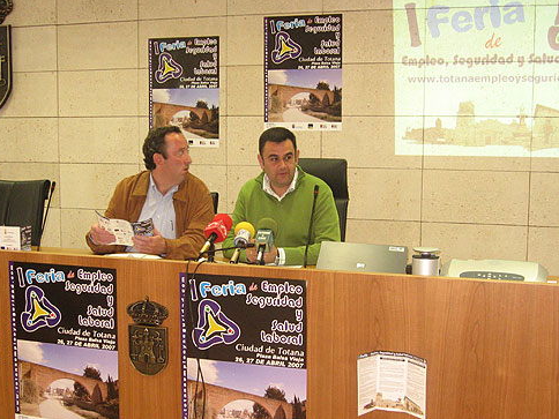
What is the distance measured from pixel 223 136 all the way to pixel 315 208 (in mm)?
1661

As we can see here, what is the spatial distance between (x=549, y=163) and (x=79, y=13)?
344cm

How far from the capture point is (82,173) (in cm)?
447

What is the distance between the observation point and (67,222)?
4542 millimetres

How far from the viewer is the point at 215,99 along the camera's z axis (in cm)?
414

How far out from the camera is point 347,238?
4.05 m

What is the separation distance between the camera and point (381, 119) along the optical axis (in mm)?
3843

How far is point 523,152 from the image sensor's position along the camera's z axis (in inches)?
143

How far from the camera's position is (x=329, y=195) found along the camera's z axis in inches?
108

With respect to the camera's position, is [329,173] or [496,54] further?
[496,54]

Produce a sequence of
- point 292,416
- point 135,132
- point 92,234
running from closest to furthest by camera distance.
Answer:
1. point 292,416
2. point 92,234
3. point 135,132

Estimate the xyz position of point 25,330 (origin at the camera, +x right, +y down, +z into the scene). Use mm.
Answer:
(-758, 363, 1762)

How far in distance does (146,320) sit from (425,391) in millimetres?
771

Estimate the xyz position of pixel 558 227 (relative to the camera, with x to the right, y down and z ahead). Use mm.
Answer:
(1751, 116, 3639)

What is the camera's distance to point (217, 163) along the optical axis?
4.18m

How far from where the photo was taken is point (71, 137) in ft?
14.7

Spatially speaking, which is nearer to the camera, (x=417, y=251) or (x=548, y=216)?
(x=417, y=251)

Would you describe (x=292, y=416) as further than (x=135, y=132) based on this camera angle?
No

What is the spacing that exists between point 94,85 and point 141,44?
0.48 metres

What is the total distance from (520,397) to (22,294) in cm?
141

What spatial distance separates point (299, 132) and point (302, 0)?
873 mm

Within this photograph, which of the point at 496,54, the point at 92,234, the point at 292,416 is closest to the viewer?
the point at 292,416

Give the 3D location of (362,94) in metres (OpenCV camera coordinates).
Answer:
(0.55, -0.76, 3.86)
